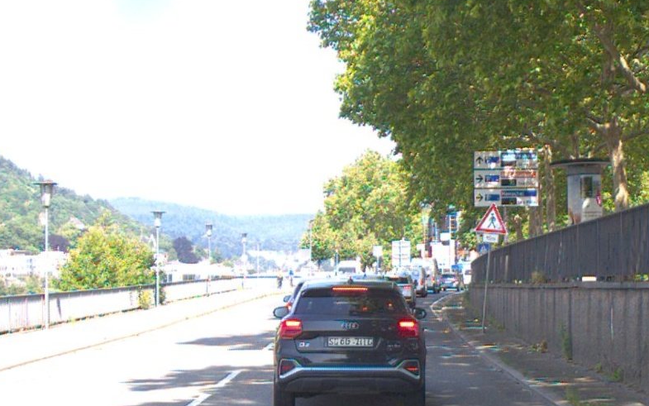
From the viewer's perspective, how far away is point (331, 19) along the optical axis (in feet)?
139

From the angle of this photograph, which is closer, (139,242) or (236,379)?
(236,379)

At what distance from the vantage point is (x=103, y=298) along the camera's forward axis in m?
50.5

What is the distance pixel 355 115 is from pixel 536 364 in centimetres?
1770

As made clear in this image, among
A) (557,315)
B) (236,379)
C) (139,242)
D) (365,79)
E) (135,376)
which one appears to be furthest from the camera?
(139,242)

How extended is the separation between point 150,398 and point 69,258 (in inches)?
1588

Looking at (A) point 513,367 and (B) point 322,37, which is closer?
(A) point 513,367

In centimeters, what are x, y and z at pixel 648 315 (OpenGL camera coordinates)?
(415, -137, -1689)

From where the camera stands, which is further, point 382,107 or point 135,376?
point 382,107

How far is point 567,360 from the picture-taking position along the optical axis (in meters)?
22.7

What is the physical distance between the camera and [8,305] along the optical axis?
122ft

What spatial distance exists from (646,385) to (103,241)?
42.3 m

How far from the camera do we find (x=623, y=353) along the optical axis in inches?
730

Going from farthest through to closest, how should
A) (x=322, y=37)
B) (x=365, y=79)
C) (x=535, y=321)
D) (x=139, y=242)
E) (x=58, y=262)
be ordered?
1. (x=139, y=242)
2. (x=58, y=262)
3. (x=322, y=37)
4. (x=365, y=79)
5. (x=535, y=321)

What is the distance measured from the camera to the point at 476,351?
2694 cm

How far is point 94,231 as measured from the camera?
185 feet

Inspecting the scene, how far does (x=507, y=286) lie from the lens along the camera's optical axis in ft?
113

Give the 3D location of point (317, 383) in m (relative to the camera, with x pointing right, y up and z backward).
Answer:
(-0.08, -1.92, -14.88)

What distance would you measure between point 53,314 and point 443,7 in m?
20.6

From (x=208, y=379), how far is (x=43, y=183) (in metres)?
21.9

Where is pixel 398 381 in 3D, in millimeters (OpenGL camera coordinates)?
(823, -1889, -14751)

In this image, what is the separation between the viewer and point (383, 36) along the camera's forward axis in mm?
38345

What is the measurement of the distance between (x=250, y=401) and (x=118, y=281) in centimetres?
4097
